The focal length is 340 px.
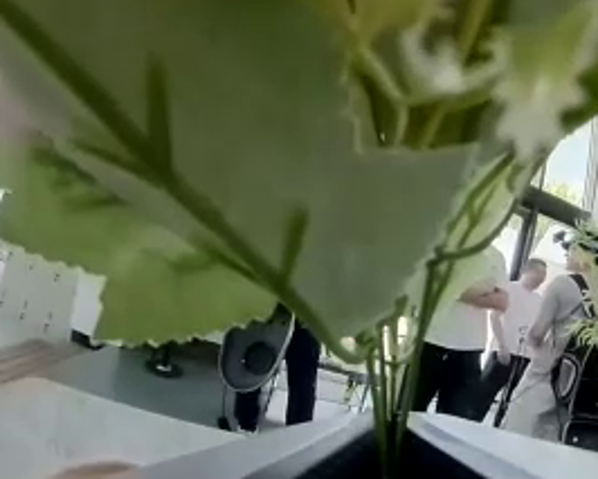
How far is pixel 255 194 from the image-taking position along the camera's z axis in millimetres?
76

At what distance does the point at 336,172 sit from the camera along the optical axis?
7.2cm

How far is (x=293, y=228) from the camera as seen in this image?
7.8 centimetres

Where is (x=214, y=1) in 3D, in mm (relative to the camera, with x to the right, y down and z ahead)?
(-19, -47, 61)

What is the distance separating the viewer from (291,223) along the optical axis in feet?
0.254

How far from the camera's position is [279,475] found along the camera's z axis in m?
0.066

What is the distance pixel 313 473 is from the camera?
2.76 inches

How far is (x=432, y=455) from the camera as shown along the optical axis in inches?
3.05

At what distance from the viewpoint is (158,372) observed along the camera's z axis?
264.1 cm

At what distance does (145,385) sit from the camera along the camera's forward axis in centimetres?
240.9
